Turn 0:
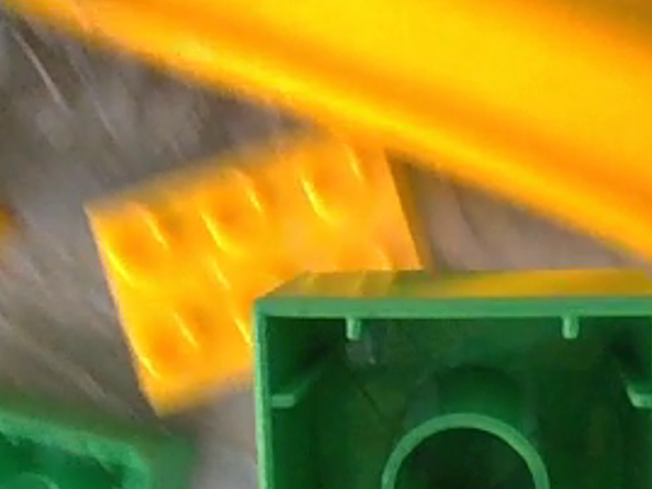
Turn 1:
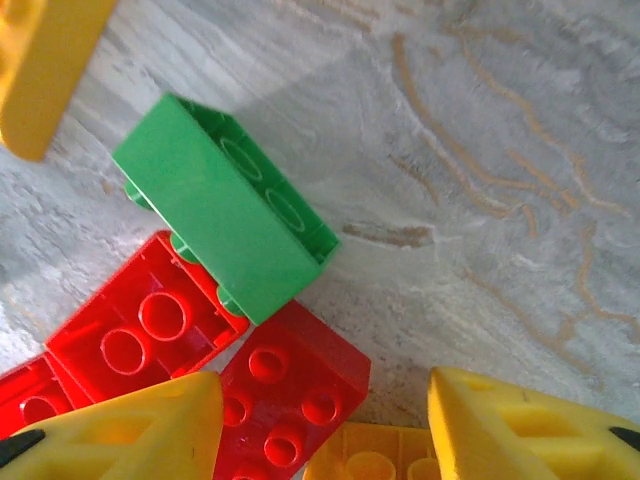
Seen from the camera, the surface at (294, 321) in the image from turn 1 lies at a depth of 4.0 inches.
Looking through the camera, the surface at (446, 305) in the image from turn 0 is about 2.7 inches away.
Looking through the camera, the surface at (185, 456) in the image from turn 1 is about 2.8 inches away.
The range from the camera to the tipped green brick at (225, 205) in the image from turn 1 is 3.1 inches.
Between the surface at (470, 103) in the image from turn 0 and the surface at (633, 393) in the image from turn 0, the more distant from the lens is the surface at (470, 103) in the image from turn 0.
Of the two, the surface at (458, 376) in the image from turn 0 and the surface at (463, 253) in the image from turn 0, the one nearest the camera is the surface at (458, 376) in the image from turn 0.
